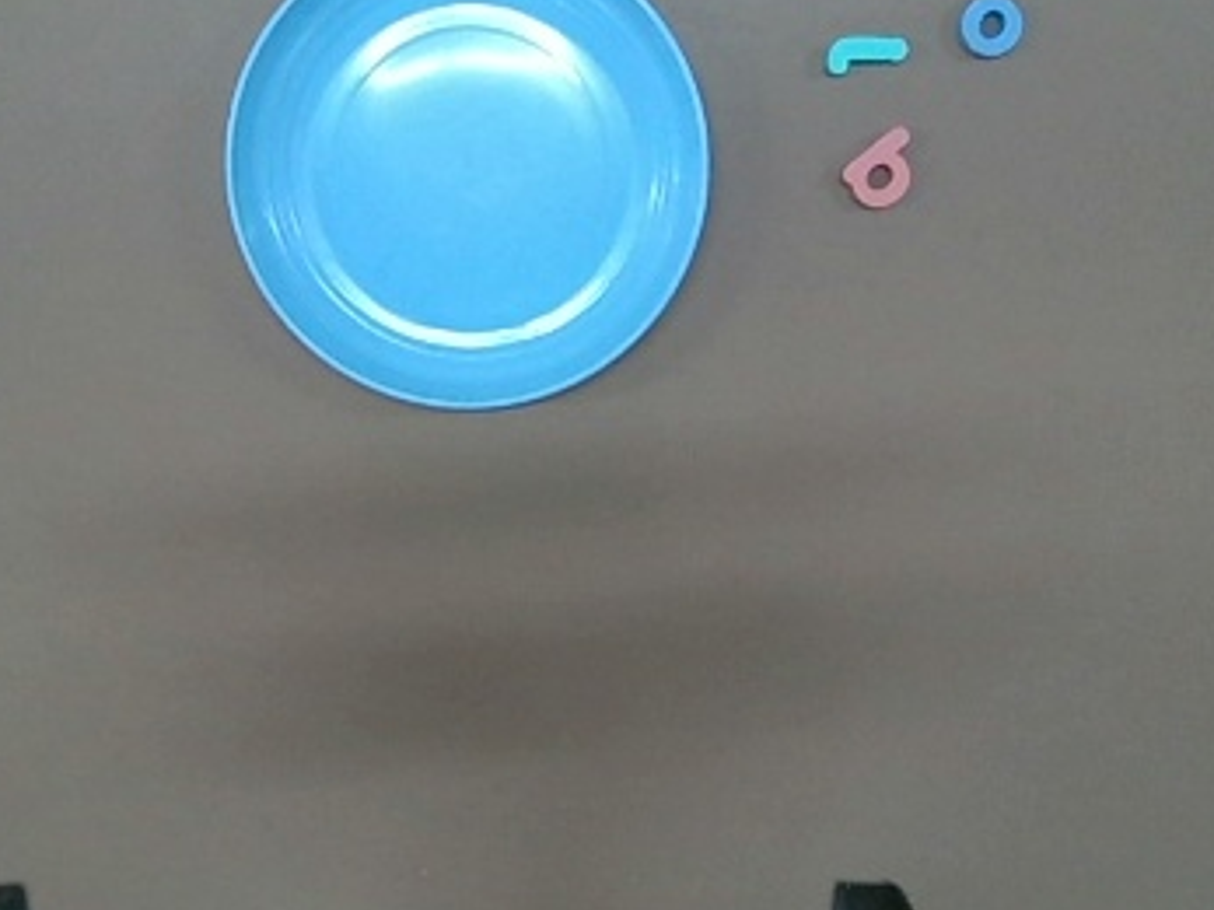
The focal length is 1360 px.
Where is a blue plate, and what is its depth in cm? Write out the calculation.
Location: (467, 166)
Edges: (229, 164), (708, 164)
Apparent size = 708 - 229 = 479 px
Physical size ≈ 19.6 cm
Distance = focal length · physical size / apparent size = 1360 · 19.6 / 479 = 55.6 cm
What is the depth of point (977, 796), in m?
0.627
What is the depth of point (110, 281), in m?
0.590
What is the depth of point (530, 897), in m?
0.642
